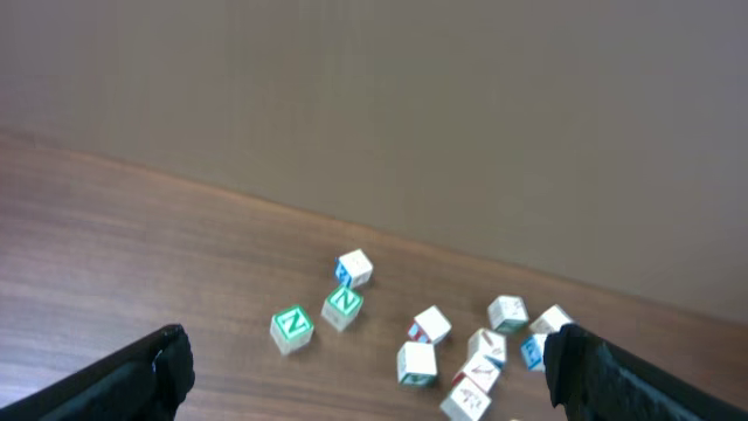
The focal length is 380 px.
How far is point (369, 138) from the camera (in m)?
0.420
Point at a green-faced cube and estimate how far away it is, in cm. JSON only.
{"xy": [292, 326], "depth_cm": 35.1}
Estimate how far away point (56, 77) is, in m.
0.410
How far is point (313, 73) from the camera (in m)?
0.374
